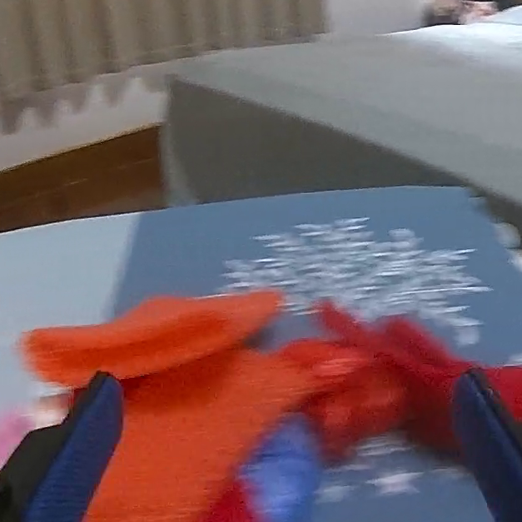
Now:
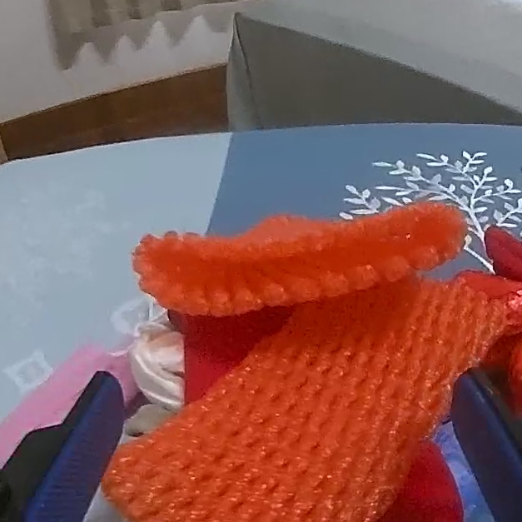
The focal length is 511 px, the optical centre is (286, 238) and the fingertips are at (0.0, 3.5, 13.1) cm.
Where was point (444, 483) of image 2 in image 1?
[246, 510]
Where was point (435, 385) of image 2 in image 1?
[243, 437]
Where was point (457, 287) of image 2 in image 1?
[274, 357]
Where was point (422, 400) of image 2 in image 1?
[231, 447]
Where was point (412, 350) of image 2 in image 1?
[227, 410]
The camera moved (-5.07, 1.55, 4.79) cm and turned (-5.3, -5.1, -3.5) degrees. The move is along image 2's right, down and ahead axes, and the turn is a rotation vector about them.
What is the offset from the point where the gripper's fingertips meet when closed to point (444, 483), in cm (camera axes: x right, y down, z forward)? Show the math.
Same point in image 1: (246, 510)
Lens distortion: too large to triangulate
Depth by eye ≈ 12.9 cm
Right of the camera ≈ 4.5 cm
Down from the camera ≈ 7.0 cm
From the fingertips = (right, down, depth) - fingertips = (4.5, 7.0, 12.9) - (0.0, 3.5, 13.1) = (4.5, 3.5, -0.2) cm
Between the fingers? no
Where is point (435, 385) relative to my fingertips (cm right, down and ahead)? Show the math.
Same point in image 1: (243, 437)
Lens distortion: too large to triangulate
Depth by eye ≈ 13.8 cm
Right of the camera ≈ 4.3 cm
Down from the camera ≈ 4.2 cm
From the fingertips = (right, down, depth) - fingertips = (4.3, 4.2, 13.8) - (0.0, 3.5, 13.1) = (4.3, 0.7, 0.7) cm
Between the fingers? maybe
